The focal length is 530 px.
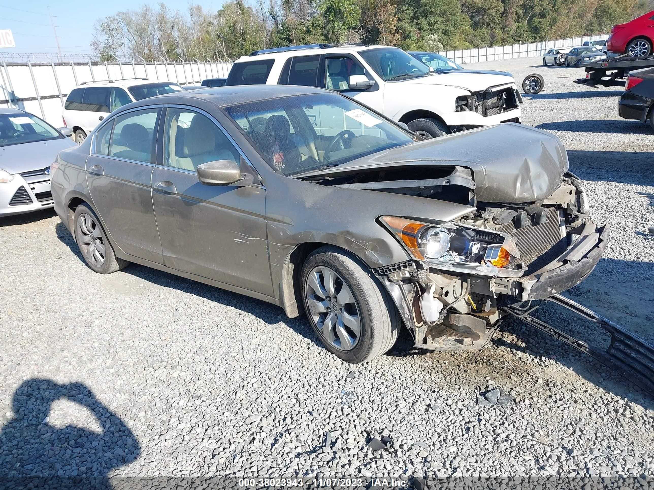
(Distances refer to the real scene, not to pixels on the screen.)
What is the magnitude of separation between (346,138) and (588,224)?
197 cm

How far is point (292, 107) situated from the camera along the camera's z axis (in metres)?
4.45

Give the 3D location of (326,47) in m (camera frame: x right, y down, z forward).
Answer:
(-0.01, -3.73, 10.09)

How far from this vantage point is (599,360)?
3252mm

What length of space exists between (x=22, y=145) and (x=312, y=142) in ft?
21.5

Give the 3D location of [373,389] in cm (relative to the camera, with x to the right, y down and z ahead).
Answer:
(30, 93, 342)

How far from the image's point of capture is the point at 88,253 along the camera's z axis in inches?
228

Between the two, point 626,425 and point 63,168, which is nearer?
point 626,425

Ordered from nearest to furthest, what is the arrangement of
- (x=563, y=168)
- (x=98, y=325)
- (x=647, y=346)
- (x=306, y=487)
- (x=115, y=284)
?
(x=306, y=487)
(x=647, y=346)
(x=563, y=168)
(x=98, y=325)
(x=115, y=284)

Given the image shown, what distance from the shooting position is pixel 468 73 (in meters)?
9.75

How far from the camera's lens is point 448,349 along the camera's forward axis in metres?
3.29

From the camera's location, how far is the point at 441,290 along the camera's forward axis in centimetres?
318

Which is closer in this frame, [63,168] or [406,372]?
[406,372]

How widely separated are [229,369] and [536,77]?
2066cm

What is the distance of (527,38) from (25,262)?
82.8 metres

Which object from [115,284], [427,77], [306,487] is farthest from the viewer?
[427,77]

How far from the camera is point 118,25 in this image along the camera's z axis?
72125mm

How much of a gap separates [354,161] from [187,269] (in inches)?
67.6

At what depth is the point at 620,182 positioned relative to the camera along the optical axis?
759 cm

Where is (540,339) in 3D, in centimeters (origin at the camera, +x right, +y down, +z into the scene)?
(152, 68, 381)

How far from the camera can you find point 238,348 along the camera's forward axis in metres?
4.08

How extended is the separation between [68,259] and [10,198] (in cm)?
208

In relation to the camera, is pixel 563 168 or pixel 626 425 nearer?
pixel 626 425
